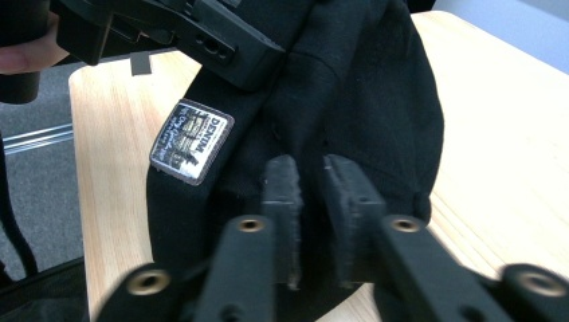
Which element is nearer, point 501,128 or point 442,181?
point 442,181

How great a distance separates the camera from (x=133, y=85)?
0.312m

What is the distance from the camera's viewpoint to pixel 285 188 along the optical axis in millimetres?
83

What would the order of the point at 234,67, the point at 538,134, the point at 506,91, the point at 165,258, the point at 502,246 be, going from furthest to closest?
the point at 506,91 → the point at 538,134 → the point at 502,246 → the point at 165,258 → the point at 234,67

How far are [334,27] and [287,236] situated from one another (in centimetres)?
9.7

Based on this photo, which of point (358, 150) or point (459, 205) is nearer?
point (358, 150)

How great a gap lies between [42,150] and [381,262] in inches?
52.14

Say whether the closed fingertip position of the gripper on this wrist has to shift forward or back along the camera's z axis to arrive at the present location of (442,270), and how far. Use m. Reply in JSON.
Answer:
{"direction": "back", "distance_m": 0.059}

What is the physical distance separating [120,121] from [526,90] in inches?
18.84

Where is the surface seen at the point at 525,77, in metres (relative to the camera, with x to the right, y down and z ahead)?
(0.328, -0.113, 0.393)

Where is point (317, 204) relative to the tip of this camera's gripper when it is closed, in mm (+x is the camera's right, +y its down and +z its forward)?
(4, 10, -2)

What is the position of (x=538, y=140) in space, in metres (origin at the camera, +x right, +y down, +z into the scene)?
(0.270, -0.022, 0.307)

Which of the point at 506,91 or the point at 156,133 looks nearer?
the point at 156,133

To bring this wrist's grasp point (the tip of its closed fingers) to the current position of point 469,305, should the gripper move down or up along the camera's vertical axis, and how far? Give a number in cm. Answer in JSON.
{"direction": "down", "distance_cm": 1.6}

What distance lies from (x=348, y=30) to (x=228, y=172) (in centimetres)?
8.5

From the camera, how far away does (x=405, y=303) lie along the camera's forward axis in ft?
0.173

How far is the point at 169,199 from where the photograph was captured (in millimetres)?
115

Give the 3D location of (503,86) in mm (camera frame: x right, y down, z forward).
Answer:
(283, -96, 373)

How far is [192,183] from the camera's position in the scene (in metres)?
0.109

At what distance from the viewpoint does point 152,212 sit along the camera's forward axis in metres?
0.125

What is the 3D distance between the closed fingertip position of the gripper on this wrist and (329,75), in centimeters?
3.9

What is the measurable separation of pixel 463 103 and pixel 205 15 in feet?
1.096

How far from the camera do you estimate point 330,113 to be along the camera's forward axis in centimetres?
12.7

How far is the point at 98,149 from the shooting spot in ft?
0.820

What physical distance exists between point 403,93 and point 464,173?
5.80 inches

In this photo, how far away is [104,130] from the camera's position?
26.5 cm

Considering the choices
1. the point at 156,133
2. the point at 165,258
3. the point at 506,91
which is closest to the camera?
the point at 165,258
